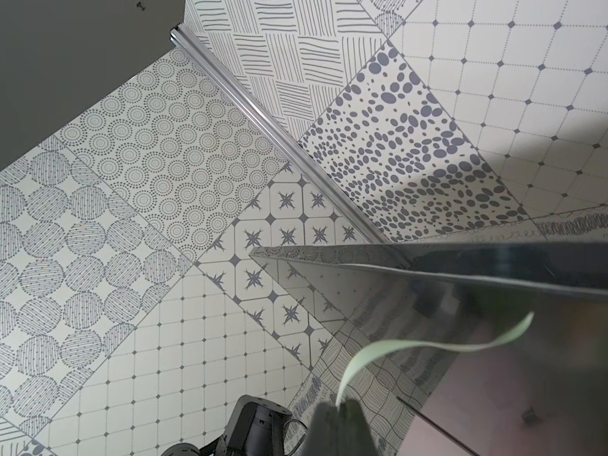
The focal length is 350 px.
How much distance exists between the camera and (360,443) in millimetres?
76

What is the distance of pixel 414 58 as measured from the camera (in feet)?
1.510

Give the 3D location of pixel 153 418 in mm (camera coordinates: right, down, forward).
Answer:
(-273, 326, 673)

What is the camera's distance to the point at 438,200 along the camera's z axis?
0.633 m

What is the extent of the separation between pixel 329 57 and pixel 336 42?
0.033m

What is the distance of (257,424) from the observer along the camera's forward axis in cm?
43.0

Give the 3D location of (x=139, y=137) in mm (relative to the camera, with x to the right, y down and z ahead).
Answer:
(-328, -171, 733)

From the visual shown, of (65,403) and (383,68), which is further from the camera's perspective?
(65,403)

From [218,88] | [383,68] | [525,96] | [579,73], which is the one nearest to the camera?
[579,73]

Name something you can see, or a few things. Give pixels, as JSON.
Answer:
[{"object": "note", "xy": [411, 346]}]

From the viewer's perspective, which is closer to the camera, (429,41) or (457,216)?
(429,41)

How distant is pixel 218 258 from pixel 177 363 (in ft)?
0.665

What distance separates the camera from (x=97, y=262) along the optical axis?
0.677 metres

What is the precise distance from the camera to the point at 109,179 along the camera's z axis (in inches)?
27.68

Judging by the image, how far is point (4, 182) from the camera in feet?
2.113

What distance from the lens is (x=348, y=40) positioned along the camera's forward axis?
0.516 metres

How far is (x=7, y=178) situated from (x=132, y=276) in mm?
254

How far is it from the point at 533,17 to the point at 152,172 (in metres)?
0.677
